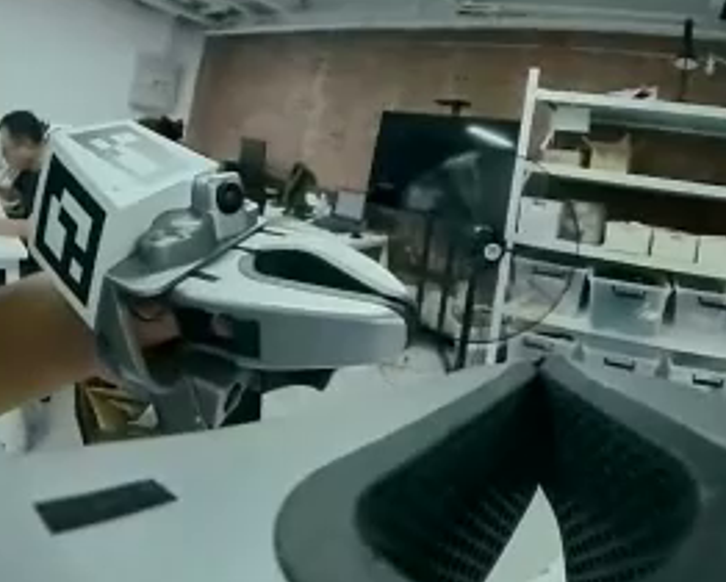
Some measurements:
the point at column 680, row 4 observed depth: 178 cm
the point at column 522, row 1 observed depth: 253 cm
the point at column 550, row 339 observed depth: 223 cm
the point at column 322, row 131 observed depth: 380 cm
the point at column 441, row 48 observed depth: 297 cm
